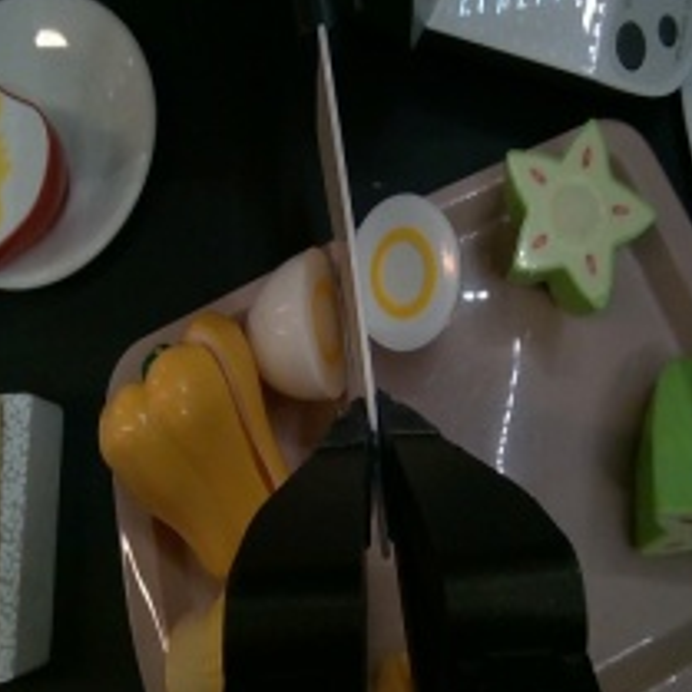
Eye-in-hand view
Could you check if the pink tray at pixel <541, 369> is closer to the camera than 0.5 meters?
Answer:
Yes.
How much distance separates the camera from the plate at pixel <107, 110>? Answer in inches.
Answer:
9.2 inches.
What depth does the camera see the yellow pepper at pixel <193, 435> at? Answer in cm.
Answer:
15.9 centimeters.
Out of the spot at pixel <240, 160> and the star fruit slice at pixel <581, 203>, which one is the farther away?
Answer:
The spot at pixel <240, 160>.
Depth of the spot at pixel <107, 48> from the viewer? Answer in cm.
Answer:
23.4 centimeters.
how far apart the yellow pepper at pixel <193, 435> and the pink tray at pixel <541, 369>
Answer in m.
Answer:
0.131 meters.
